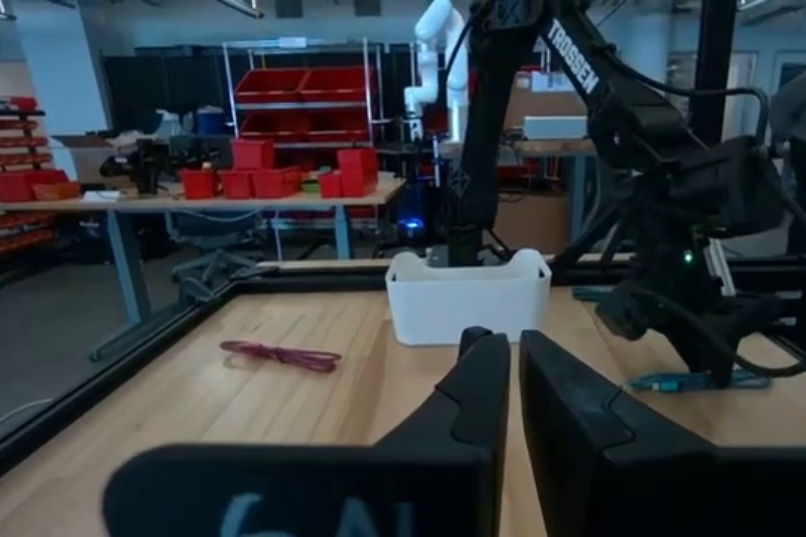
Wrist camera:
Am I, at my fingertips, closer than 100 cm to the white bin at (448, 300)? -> yes
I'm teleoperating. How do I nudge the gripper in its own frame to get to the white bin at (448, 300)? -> 4.4 cm to the left, 16.1 cm down, 40.9 cm forward
